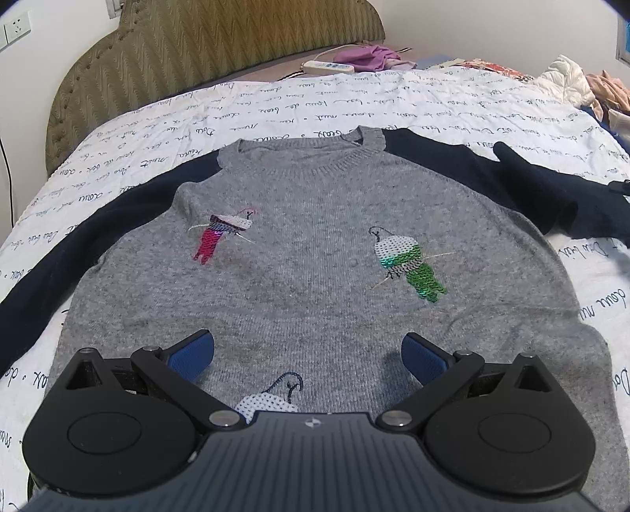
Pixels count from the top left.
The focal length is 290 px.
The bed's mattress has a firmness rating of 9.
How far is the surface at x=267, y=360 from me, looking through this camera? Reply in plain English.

16.0 cm, roughly.

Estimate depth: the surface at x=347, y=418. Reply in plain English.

Roughly 6.1 cm.

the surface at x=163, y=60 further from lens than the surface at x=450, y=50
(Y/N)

N

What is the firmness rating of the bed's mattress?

A rating of 9.

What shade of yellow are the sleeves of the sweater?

They aren't yellow; they're dark navy or black.

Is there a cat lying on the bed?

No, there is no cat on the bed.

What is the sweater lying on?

The sweater is lying on the bed, on top of a white sheet with writing printed on it.

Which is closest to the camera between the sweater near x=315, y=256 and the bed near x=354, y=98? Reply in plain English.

The sweater is nearer.

